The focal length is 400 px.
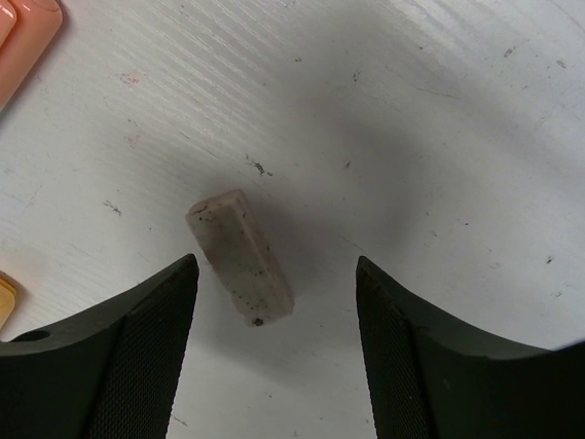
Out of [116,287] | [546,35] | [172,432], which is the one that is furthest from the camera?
[172,432]

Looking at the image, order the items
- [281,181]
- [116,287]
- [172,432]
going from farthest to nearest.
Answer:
[172,432] > [116,287] > [281,181]

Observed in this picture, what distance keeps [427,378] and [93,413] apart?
0.195 feet

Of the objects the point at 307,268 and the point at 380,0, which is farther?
the point at 307,268

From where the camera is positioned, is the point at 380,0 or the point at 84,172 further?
the point at 84,172

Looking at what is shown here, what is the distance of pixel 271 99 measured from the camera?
0.130 meters

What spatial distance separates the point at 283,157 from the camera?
139 mm

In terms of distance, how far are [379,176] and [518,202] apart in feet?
0.158

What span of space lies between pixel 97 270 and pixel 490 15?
0.173 meters

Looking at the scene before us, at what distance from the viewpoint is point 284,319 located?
17.4cm

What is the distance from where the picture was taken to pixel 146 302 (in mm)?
98

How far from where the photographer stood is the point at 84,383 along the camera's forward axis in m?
0.069

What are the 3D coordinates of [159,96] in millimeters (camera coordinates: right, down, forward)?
(-44, -41, 134)

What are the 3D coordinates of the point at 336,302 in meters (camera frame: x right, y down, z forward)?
(0.018, 0.034, 0.166)

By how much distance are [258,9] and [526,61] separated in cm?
8.0

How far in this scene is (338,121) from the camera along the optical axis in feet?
0.431

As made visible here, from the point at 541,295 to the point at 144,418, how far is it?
14.4 cm

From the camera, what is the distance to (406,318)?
8.9 cm

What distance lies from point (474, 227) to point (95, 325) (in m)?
0.123

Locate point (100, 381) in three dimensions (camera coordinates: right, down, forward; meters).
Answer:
(-0.036, 0.030, 0.074)

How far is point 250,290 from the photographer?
0.153 metres

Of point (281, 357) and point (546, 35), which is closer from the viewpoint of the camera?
point (546, 35)

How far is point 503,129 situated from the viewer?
126 mm
